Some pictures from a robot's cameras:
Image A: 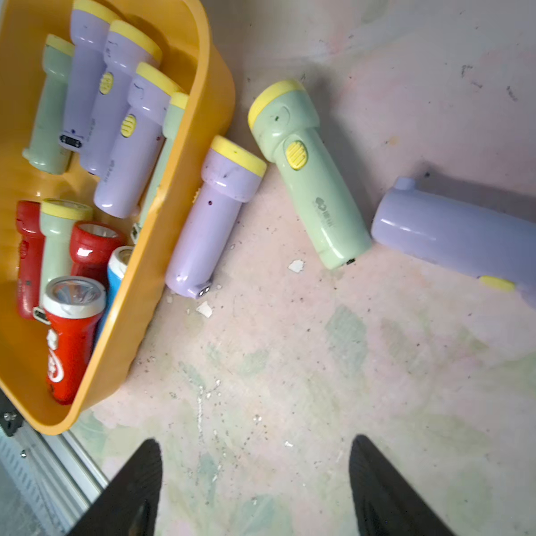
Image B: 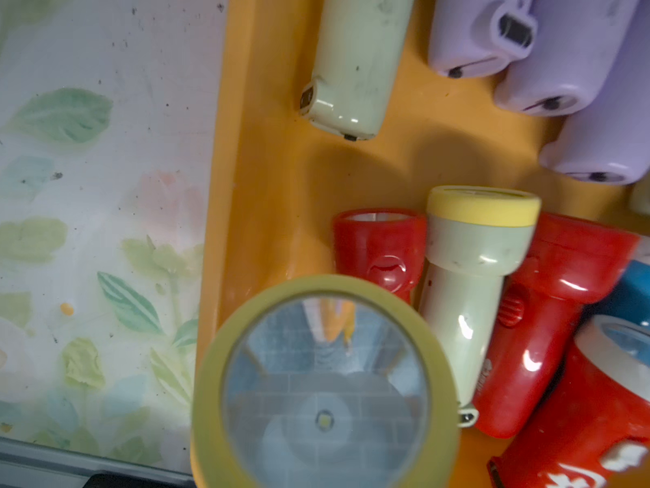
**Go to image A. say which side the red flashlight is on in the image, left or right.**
left

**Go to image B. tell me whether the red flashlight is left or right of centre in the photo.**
right

